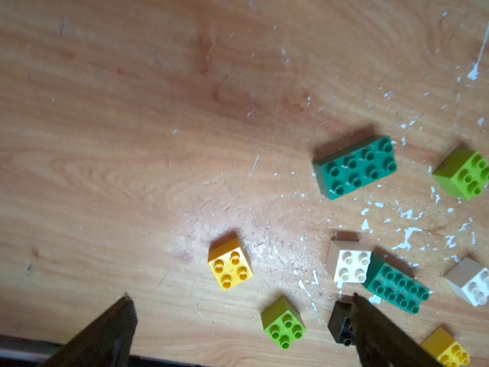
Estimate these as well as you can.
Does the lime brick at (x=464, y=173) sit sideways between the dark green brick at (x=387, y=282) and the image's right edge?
yes
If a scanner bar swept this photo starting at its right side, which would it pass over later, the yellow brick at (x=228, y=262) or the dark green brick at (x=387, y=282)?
the yellow brick
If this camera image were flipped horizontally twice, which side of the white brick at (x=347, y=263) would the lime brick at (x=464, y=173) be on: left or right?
right
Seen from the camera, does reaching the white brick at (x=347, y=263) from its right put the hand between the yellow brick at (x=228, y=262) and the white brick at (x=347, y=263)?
no
